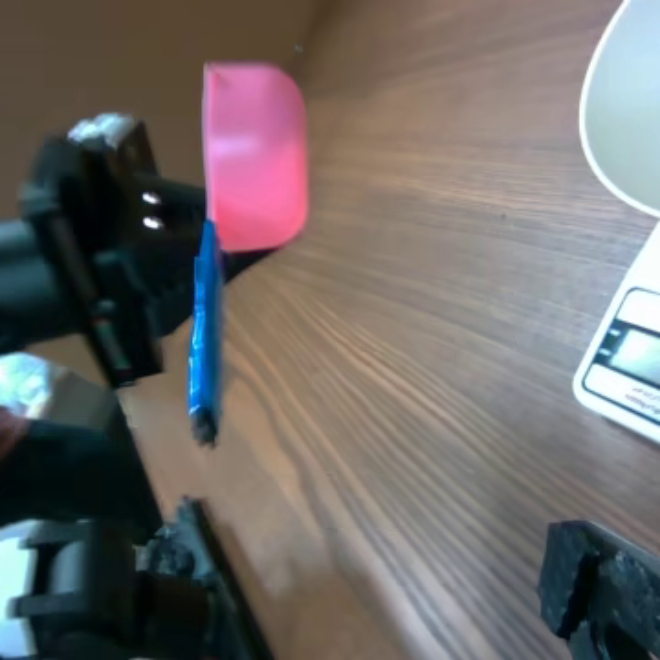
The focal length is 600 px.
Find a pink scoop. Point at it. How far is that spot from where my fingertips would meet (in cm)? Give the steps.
Where the fingertips would meet: pixel (271, 547), depth: about 9.5 cm
Pink scoop: pixel (255, 116), depth: about 20.9 cm
Ahead = object depth - fingertip depth = 20.9 - 9.5 = 11.4 cm
Right of the fingertips: about -0.6 cm
Down from the fingertips: about -11.0 cm
Straight-line distance = sqrt(ahead^2 + right^2 + down^2) = sqrt(11.4^2 + (-0.6)^2 + (-11.0)^2) = 15.9 cm
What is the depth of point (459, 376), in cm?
38.5
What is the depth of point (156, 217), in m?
0.258
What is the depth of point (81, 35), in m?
0.785
